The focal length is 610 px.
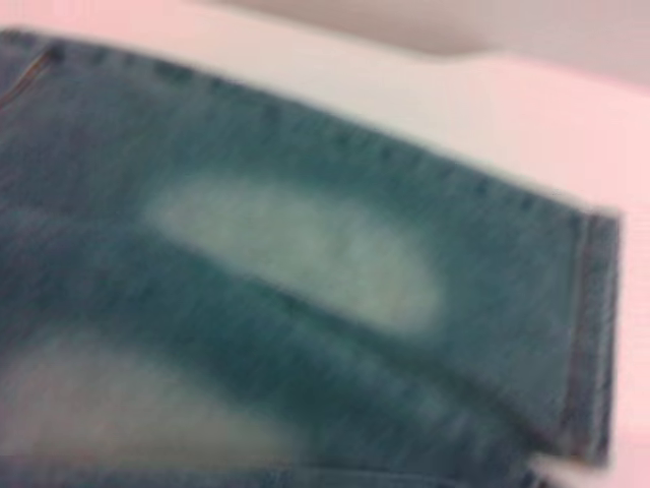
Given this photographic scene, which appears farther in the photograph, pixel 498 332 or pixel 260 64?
pixel 260 64

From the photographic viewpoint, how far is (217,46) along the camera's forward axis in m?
0.459

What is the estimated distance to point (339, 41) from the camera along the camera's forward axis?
47.2 cm

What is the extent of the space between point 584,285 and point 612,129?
5.61 inches

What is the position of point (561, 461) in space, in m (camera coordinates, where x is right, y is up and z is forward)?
(0.108, -0.101, 0.292)

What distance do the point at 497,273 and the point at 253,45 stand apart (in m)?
0.252

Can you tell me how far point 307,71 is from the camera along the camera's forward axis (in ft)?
1.473

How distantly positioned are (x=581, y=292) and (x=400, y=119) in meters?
0.166

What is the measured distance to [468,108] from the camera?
43.9 cm

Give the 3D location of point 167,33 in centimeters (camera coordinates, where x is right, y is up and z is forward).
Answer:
(-12.3, 15.9, 46.3)

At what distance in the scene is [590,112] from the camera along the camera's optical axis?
0.444 meters

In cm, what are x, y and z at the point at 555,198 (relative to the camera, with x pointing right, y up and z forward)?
(14.1, 3.0, 39.2)

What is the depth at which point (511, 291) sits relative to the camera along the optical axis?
34.6 cm

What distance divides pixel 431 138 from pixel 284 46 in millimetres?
137

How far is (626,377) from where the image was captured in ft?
1.057

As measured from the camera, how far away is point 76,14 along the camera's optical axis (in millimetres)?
467

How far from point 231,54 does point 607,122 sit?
27.5cm

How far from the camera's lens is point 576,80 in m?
0.455

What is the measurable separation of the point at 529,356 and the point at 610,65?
22.0 cm

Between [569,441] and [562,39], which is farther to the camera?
[562,39]

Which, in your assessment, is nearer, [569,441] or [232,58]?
[569,441]
